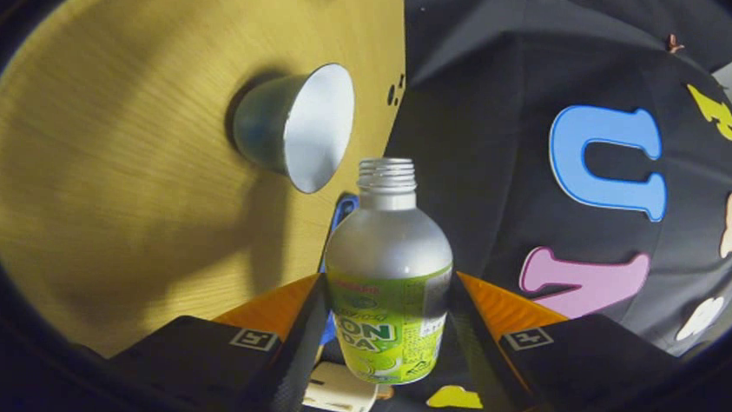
closest between point 457,281 and point 491,29 - Point 457,281
deeper of point 353,310 and point 227,329 - Point 353,310
camera depth of point 252,124 - 12.4 centimetres
point 511,343 camera range - 6.6 centimetres
distance camera to point 249,85 - 13.9 centimetres
distance from point 457,281 to point 511,343 - 6.8 centimetres
